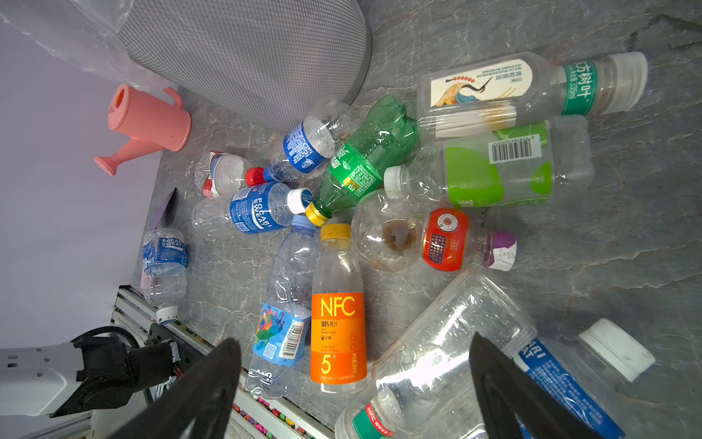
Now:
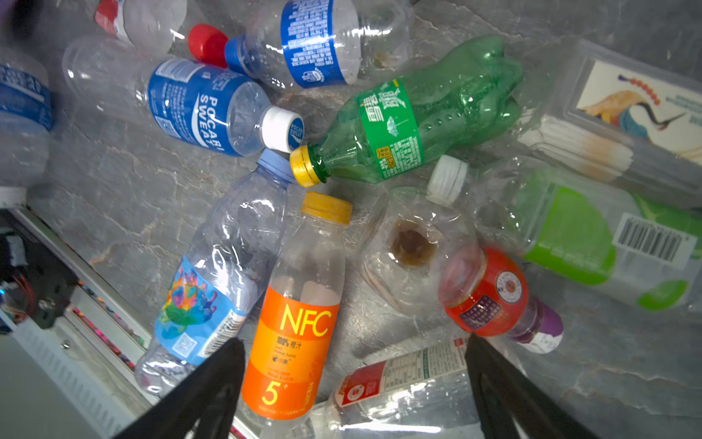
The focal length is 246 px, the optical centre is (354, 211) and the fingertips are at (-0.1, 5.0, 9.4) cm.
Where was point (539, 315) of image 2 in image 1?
[489, 237]
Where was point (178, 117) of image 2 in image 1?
[245, 217]
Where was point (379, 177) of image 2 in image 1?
[356, 199]
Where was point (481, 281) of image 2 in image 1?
[428, 227]
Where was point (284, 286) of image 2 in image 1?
[318, 288]
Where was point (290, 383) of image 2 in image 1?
[336, 354]
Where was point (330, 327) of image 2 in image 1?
[358, 310]
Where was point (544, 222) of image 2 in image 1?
[447, 172]
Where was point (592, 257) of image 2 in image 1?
[485, 177]
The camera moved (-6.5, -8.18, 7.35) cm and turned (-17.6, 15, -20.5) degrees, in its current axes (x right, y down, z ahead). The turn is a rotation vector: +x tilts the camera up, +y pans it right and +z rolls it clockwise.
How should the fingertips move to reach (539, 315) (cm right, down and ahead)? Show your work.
Match in image 1: (489, 237)
Lens distortion: small
With the camera's turn undone = (489, 237) rotated by (17.6, -15, 20.5) degrees = (412, 194)
Shift in x = 412 - 539 = -127 px
Pixels from centre = 412 - 354 = 58 px
Depth = (focal length · move right - pixels from centre · move ahead) / shift = (246 · (-6.5) - 58 · 7.35) / (-127) = (-1599 - 426.3) / (-127) = -2025.3 / (-127) = 15.9 cm
Right of the camera ≈ 11.9 cm
Down from the camera ≈ 6.3 cm
Offset = (right, down, depth) - fingertips = (11.9, 6.3, 15.9) - (-0.1, 5.0, 9.4) = (12.0, 1.3, 6.5) cm
If I closed now, would that point be between the fingertips? no
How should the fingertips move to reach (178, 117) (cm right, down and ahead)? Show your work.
Match in image 1: (245, 217)
Lens distortion: small, but non-square pixels can throw off triangulation
Depth ≈ 18.9 cm
Right of the camera ≈ -13.5 cm
Down from the camera ≈ -6.8 cm
Offset = (right, down, depth) - fingertips = (-13.5, -6.8, 18.9) - (-0.1, 5.0, 9.4) = (-13.4, -11.8, 9.5) cm
If I closed now, would that point be between the fingertips? no
